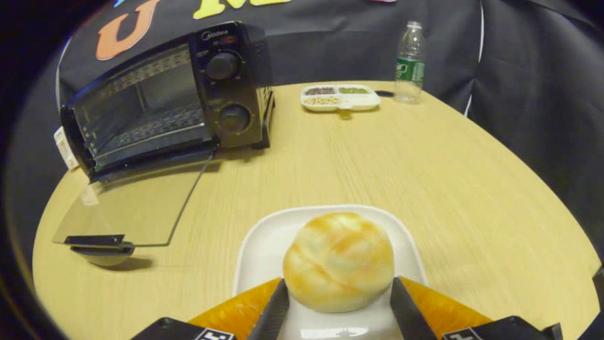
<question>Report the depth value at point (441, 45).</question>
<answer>about 60.6 cm</answer>
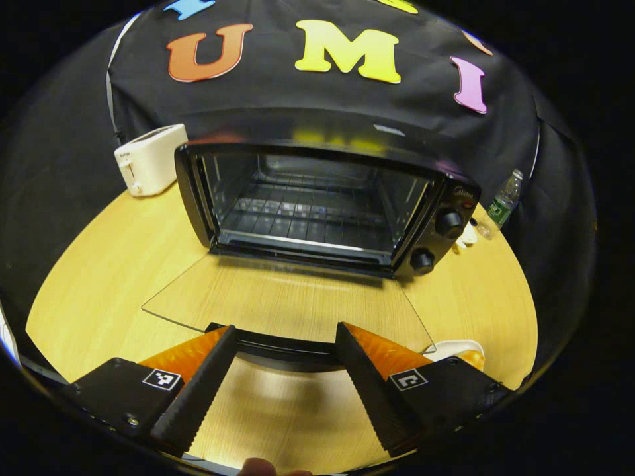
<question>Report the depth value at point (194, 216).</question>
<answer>about 23.0 cm</answer>
